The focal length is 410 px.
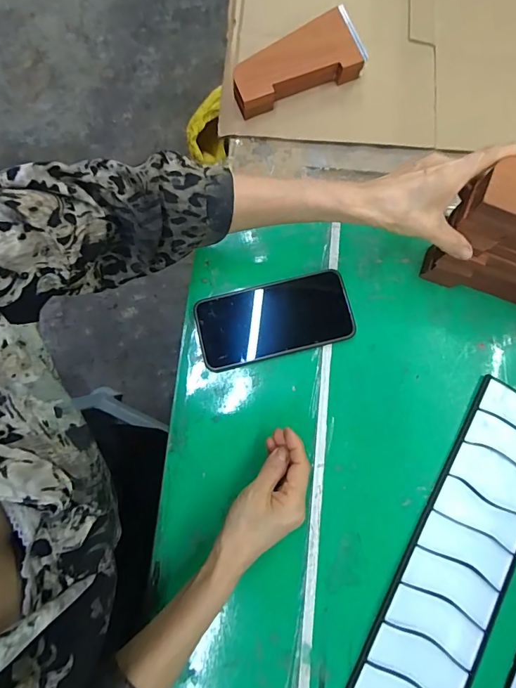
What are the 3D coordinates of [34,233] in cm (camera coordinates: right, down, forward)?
(-13.7, -7.0, 25.9)

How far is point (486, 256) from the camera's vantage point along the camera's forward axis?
375 mm

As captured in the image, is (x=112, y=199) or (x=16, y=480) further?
(x=112, y=199)

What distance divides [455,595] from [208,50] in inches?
59.91

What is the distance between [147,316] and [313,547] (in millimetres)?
858

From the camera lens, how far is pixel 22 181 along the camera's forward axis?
0.269 m

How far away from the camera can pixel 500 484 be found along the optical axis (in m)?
0.414

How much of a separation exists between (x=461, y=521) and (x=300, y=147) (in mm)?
443

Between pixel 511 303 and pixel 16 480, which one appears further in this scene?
pixel 511 303

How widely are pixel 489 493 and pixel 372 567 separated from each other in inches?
5.41

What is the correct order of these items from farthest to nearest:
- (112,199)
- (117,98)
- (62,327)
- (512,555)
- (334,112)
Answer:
(117,98), (62,327), (334,112), (512,555), (112,199)

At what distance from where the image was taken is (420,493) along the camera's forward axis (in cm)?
41.9

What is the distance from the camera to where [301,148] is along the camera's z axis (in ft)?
1.579

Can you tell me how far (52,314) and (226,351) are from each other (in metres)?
0.885

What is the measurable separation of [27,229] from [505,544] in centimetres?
48.9

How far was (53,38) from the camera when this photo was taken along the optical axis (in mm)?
1277

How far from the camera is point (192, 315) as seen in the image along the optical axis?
0.459 metres

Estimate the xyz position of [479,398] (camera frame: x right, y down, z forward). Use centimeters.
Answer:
(23.3, 5.5, 42.8)

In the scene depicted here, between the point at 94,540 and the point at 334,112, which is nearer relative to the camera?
the point at 94,540

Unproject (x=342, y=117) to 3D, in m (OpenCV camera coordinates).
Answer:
(0.104, -0.276, 0.480)

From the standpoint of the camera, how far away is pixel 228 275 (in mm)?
459

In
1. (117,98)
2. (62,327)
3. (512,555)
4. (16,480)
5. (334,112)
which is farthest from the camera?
(117,98)

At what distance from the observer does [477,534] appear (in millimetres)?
410
